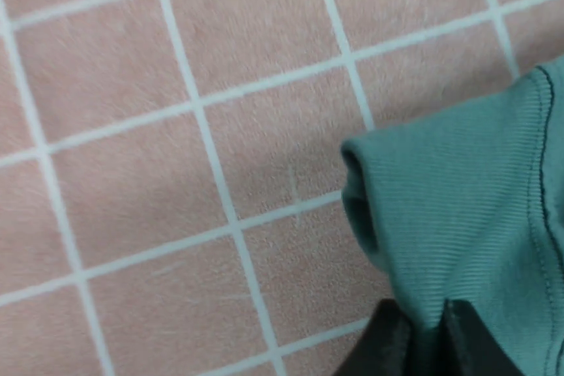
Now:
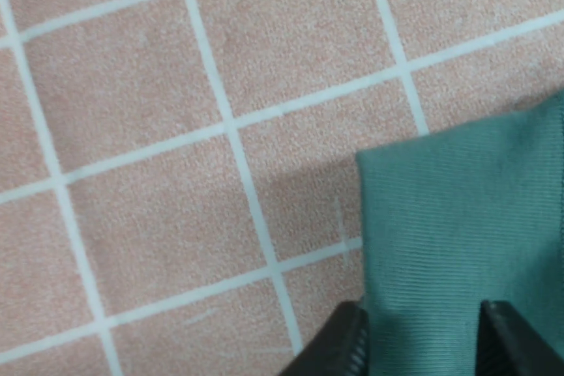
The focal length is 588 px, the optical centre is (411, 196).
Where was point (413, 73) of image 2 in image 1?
[356, 62]
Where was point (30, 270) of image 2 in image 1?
[16, 228]
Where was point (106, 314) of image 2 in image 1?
[83, 266]
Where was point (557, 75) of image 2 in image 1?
[476, 66]
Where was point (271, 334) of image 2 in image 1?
[232, 283]
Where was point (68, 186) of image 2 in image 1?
[51, 155]
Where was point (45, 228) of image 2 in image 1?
[30, 191]
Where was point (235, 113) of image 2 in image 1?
[201, 93]
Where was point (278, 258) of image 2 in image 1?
[238, 217]
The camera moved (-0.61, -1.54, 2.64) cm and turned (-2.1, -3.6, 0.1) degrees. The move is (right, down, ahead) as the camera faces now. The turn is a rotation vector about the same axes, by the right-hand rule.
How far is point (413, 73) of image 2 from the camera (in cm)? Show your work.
Match in image 1: (356, 62)
Lens distortion: small
Corrected for the turn = (356, 62) rotated by (2.1, 3.6, -0.1) degrees = (393, 40)
Shift in y = 40 − 73 = -33 px
Pixels from centre = 40 − 196 = -156 px
Depth = (focal length × move down − pixels from centre × move ahead) ÷ shift = (588 × (-1.54) − (-156) × 2.64) ÷ (-33) = (-905.52 − (-411.84)) ÷ (-33) = -493.68 ÷ (-33) = 15.0 cm
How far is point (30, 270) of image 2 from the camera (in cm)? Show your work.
Match in image 1: (16, 228)
Lens distortion: small
Corrected for the turn = (16, 228) rotated by (2.1, 3.6, -0.1) degrees = (68, 206)
Shift in y = 206 − 270 = -64 px
Pixels from centre = 206 − 196 = 10 px
Depth = (focal length × move down − pixels from centre × move ahead) ÷ shift = (588 × (-1.54) − 10 × 2.64) ÷ (-64) = (-905.52 − 26.4) ÷ (-64) = -931.92 ÷ (-64) = 14.6 cm
